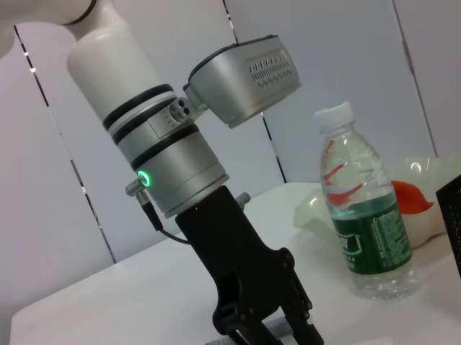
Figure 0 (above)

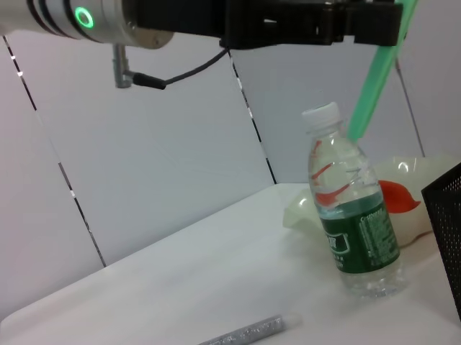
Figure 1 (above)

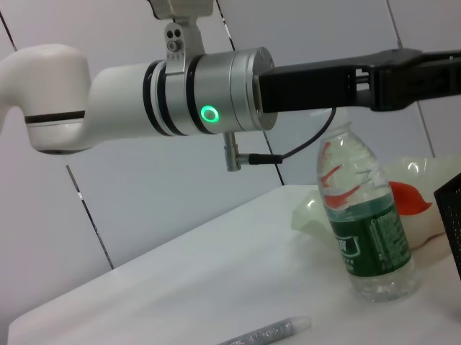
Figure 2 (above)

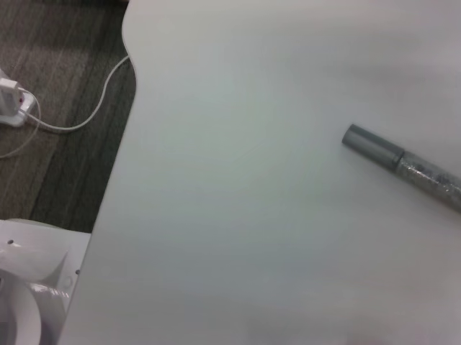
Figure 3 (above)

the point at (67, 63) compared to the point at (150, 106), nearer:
The point at (150, 106)
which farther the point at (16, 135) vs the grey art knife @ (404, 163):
The point at (16, 135)
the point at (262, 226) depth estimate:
0.239m
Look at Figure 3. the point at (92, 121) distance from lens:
1.242m
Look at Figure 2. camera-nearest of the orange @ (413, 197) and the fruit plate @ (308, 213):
The orange
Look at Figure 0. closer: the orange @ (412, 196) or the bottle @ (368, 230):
The bottle
